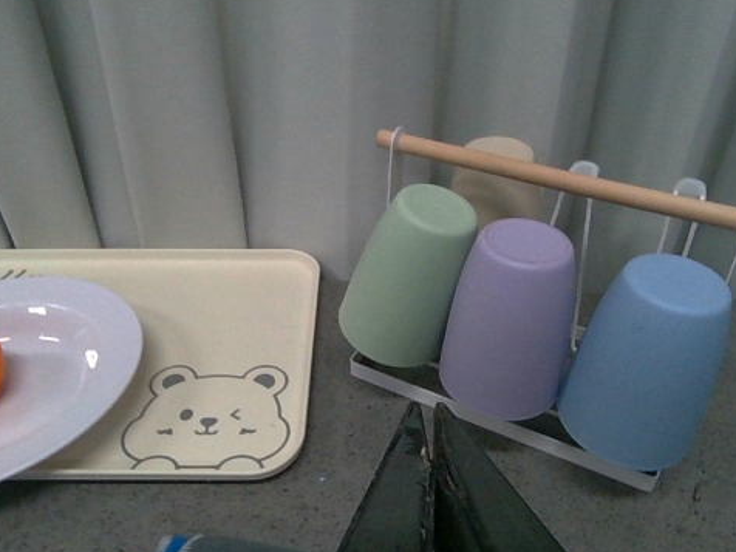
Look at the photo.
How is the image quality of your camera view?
Slightly soft and grainy, but clear enough
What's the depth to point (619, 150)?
Maybe 0.550 m.
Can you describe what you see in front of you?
A cream tray with a winking bear drawing sits on a speckled grey surface, with a pale plate resting on it that holds something orange, only partly in view. To the right, green, purple, blue and beige cups hang upside down on a white rack with a wooden bar. A pale grey curtain hangs behind everything, and dark gripper fingers reach in from the bottom.
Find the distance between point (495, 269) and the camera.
0.335 m or so.
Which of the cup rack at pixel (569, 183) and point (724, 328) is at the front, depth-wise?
Point (724, 328) is closer.
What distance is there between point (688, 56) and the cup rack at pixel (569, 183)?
Best guess: 0.187 m.
